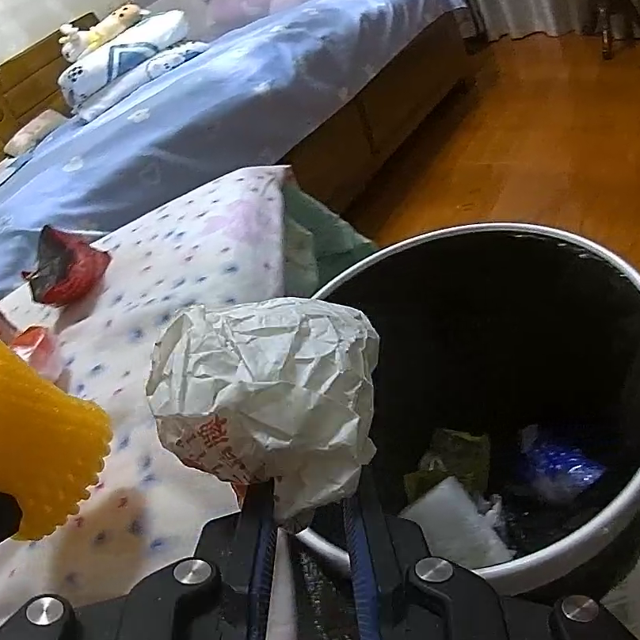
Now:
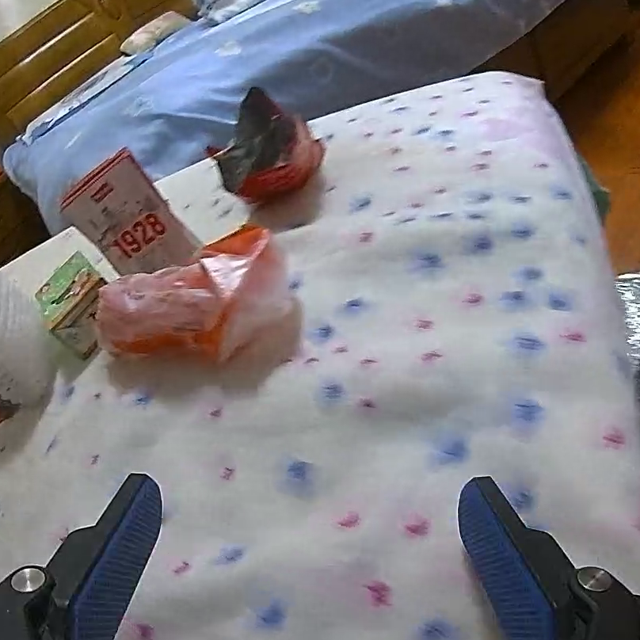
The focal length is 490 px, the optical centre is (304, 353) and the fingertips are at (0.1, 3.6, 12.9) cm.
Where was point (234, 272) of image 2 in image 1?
[19, 357]
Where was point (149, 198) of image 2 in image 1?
out of view
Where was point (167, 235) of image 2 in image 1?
[1, 336]
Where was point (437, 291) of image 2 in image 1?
[138, 351]
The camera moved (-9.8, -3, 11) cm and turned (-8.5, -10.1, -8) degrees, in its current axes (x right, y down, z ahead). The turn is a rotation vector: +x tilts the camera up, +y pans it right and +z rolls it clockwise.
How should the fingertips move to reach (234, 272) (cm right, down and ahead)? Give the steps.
Match in image 1: (19, 357)
Lens distortion: too large to triangulate
Depth by eye ≈ 18.8 cm
Right of the camera = (x - centre x) * depth / focal length = (234 - 304) * 18.8 / 490 = -2.7 cm
Down from the camera = (y - centre y) * depth / focal length = (272 - 353) * 18.8 / 490 = -3.1 cm
From the fingertips = (right, down, depth) - fingertips = (-2.7, -3.1, 18.8) - (0.1, 3.6, 12.9) = (-2.8, -6.7, 5.9) cm
Between the fingers? no
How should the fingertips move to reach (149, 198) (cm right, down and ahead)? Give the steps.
Match in image 1: out of view, so can't triangulate
Depth by eye ≈ 24.6 cm
Right of the camera ≈ -8.4 cm
Down from the camera ≈ -8.4 cm
From the fingertips = (right, down, depth) - fingertips = (-8.4, -8.4, 24.6) - (0.1, 3.6, 12.9) = (-8.5, -12.0, 11.7) cm
Between the fingers? no
